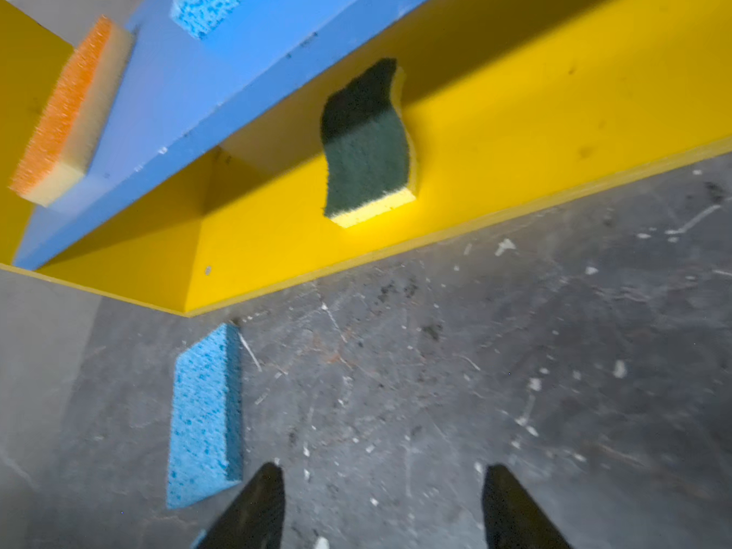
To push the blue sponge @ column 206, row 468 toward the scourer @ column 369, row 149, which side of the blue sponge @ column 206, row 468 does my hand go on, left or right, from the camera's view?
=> left
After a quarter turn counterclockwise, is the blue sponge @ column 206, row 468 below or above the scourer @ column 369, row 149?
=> below
